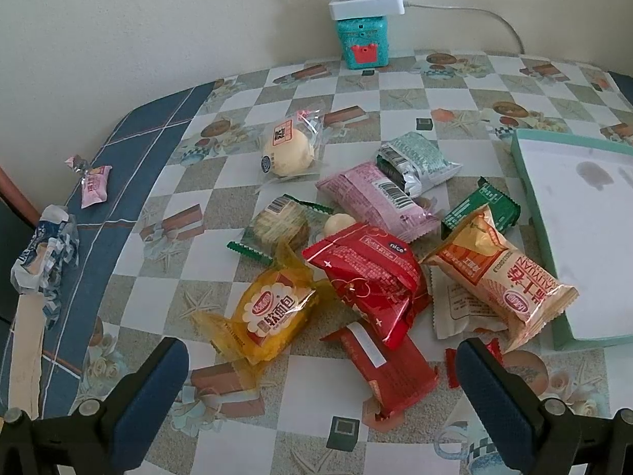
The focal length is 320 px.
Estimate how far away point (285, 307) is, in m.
0.218
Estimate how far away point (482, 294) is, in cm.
18.3
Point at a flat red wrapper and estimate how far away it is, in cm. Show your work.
Position in the image: (389, 369)
Edge pixels: (362, 376), (412, 340)
Span in the image = √((412 − 362)² + (376 − 340)²) = 62 px
Physical span ≈ 4.1 cm
Distance from the camera = focal length × physical span ÷ span in the image = 320 × 4.1 ÷ 62 = 21.2 cm
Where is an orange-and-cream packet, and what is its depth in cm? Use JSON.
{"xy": [501, 277], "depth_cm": 17.4}
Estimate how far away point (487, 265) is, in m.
0.180
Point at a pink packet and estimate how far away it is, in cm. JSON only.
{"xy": [378, 200], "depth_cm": 25.6}
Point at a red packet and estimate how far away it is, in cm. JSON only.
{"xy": [368, 277], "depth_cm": 20.1}
